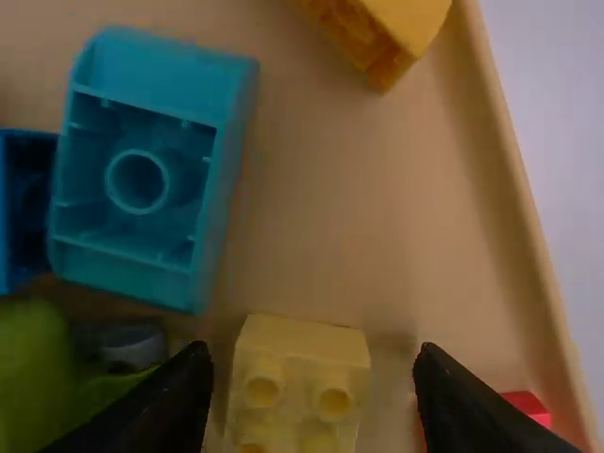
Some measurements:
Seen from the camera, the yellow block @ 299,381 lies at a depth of 84 millimeters.
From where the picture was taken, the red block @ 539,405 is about 99 millimeters away.
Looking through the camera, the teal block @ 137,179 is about 79 millimeters away.
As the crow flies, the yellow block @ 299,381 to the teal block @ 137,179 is 57 millimeters.
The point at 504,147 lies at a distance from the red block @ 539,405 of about 70 millimeters.
